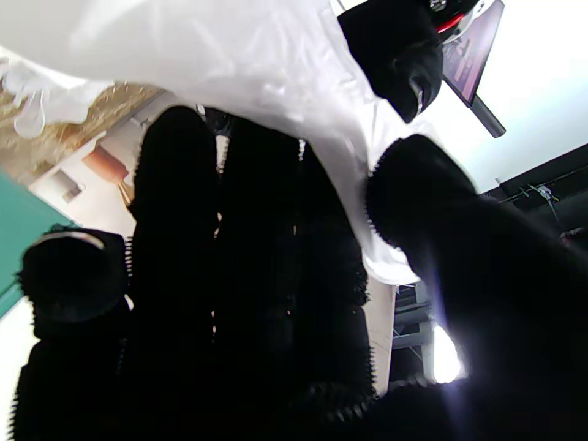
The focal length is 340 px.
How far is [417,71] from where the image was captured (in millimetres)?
202

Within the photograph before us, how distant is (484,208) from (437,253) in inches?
0.45

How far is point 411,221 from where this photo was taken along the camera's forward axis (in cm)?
7.5

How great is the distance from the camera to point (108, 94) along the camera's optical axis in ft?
1.81

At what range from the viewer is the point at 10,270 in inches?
10.19

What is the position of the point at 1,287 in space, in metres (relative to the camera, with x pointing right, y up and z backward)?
(-0.247, -0.057, -0.250)

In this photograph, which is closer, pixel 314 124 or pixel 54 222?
pixel 314 124

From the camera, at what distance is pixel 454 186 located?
0.07 meters

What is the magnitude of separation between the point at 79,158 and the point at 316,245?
829 mm

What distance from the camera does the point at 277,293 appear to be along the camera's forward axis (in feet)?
0.28

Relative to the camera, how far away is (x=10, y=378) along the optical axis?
20.10 inches

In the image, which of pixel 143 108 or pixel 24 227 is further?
pixel 143 108

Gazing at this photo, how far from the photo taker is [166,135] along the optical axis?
8.1 cm

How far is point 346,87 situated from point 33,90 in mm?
401

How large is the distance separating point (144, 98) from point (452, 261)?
34.82 inches

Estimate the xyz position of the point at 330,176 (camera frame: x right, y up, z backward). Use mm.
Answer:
(10, 12, -98)

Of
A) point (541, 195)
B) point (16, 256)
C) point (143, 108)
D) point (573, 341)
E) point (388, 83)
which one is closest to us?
point (573, 341)

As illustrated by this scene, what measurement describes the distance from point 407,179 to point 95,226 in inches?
30.70

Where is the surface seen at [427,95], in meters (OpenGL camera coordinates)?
(0.077, 0.073, -0.209)

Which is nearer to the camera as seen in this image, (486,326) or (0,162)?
(486,326)

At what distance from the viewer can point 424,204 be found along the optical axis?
0.07 meters

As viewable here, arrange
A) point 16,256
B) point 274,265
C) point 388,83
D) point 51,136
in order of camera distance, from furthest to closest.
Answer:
point 51,136 → point 16,256 → point 388,83 → point 274,265

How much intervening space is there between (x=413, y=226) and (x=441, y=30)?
199mm
